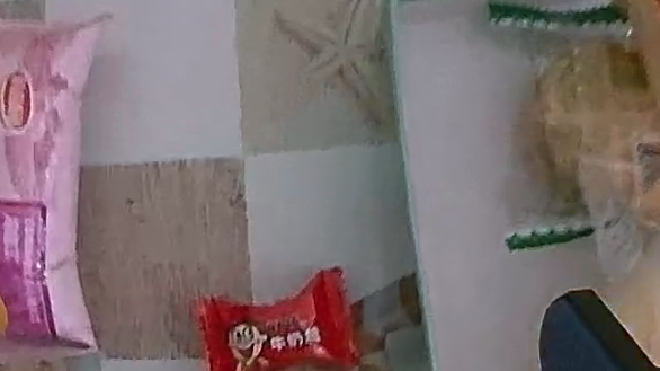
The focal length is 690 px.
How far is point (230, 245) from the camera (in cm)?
20.3
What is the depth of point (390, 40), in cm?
19.3
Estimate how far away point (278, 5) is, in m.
0.224
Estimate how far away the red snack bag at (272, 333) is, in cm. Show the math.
Actual size ≈ 4.1 cm
Edge pixels: (204, 349), (349, 315)
Size in pixels = √((349 - 204)² + (349 - 315)²) = 149 px
Distance from the camera = focal length × actual size / size in pixels = 690 × 4.1 / 149 = 19.0 cm
